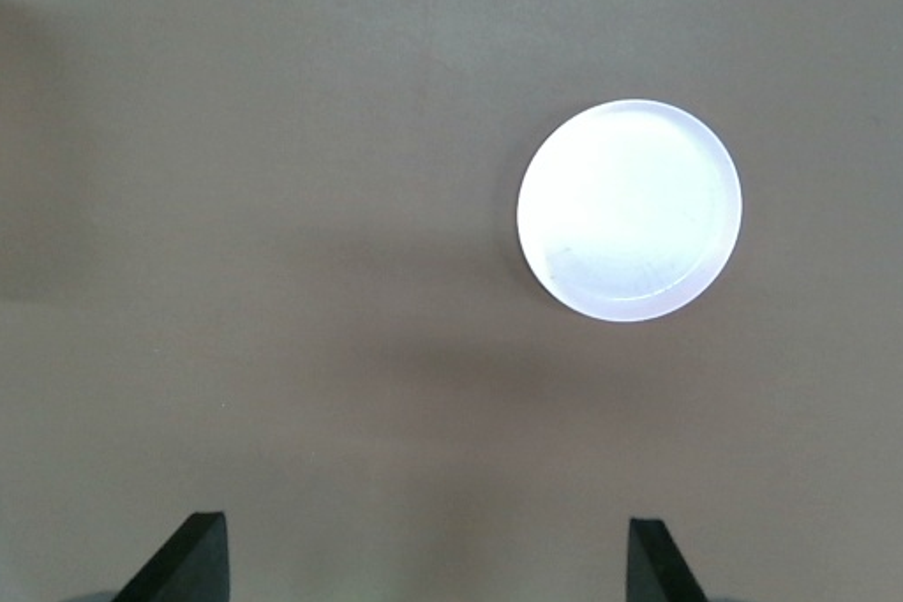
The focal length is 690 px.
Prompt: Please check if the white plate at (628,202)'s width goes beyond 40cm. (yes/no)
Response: No.

